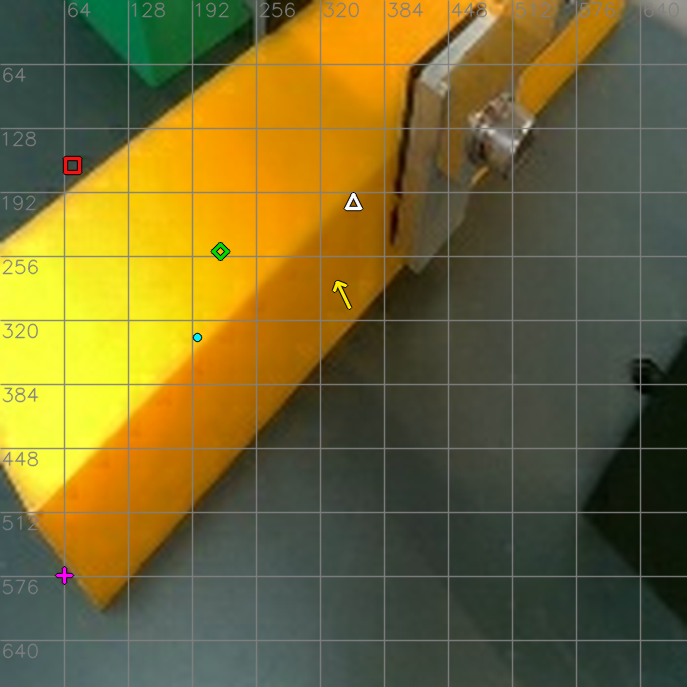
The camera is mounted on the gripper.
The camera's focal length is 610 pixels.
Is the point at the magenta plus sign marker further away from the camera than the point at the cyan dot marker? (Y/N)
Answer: Y
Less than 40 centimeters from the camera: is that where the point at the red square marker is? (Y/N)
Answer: Y
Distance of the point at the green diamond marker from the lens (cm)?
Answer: 10.3
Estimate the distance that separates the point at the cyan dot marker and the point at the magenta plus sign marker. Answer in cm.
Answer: 5.1
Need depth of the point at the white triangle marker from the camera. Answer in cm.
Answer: 11.3
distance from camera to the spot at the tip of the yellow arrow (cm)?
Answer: 12.3
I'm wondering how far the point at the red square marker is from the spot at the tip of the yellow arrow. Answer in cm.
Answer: 9.1
